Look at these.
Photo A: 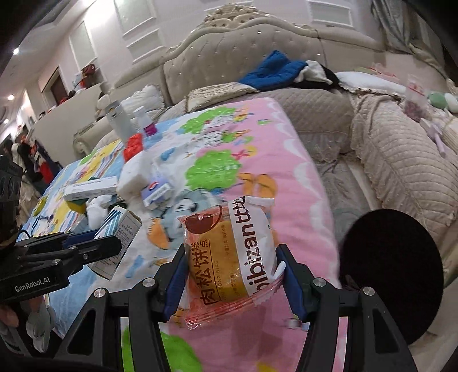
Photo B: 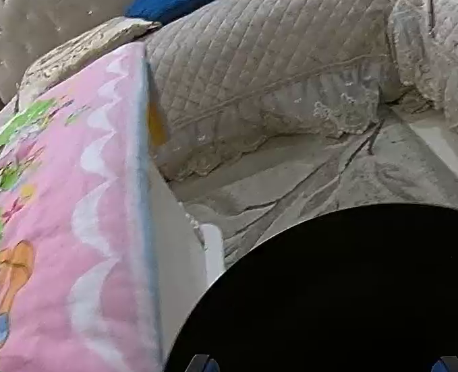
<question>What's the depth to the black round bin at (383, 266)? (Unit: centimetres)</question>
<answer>21.1</answer>
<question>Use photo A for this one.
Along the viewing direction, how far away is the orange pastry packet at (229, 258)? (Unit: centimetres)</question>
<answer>9.3</answer>
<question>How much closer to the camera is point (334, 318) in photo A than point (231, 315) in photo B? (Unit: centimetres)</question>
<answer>15.9</answer>
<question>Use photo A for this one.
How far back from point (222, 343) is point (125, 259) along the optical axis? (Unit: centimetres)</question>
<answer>8.4</answer>
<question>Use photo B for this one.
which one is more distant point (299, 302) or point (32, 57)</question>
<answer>point (32, 57)</answer>
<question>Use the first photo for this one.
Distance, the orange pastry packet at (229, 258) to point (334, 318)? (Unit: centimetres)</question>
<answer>6.2</answer>
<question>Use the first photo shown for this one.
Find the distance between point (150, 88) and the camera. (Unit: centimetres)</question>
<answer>138.6</answer>
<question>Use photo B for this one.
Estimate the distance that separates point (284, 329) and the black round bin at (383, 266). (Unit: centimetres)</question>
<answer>6.6</answer>
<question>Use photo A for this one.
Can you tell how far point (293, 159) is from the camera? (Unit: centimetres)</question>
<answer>24.2</answer>
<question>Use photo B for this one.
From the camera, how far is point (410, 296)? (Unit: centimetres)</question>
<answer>20.8</answer>
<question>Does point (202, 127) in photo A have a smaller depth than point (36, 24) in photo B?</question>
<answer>Yes</answer>
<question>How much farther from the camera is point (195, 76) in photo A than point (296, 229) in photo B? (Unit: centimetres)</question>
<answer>104.1</answer>
